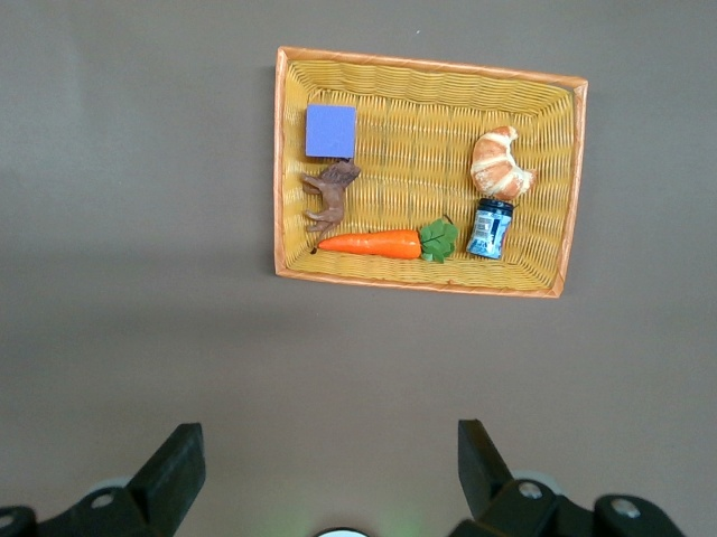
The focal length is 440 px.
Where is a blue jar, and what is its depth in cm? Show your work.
Pixel: (494, 215)
Opposite edges: (483, 255), (497, 201)
Size in the image = sqrt((497 - 483)^2 + (255 - 201)^2) = 56 px
Physical size: about 7.6 cm
Distance from the camera = focal length * physical size / size in the image = 440 * 7.6 / 56 = 59.7 cm
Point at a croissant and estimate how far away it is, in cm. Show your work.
Pixel: (496, 173)
Opposite edges: (485, 133), (513, 199)
Size in the image = sqrt((513 - 485)^2 + (199 - 133)^2) = 72 px
Physical size: about 9.6 cm
Distance from the camera = focal length * physical size / size in the image = 440 * 9.6 / 72 = 58.7 cm
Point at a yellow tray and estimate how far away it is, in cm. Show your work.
Pixel: (424, 111)
Opposite edges: (275, 161), (577, 190)
Size in the image = sqrt((577 - 275)^2 + (190 - 161)^2) = 303 px
Physical size: about 39.5 cm
Distance from the camera = focal length * physical size / size in the image = 440 * 39.5 / 303 = 57.4 cm
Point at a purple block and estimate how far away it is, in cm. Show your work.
Pixel: (329, 123)
Opposite edges: (329, 157), (331, 106)
Size in the image = sqrt((331 - 329)^2 + (157 - 106)^2) = 51 px
Physical size: about 6.2 cm
Distance from the camera = focal length * physical size / size in the image = 440 * 6.2 / 51 = 53.5 cm
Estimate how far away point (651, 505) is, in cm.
9.6
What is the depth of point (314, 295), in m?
0.639
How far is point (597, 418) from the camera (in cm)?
69.5
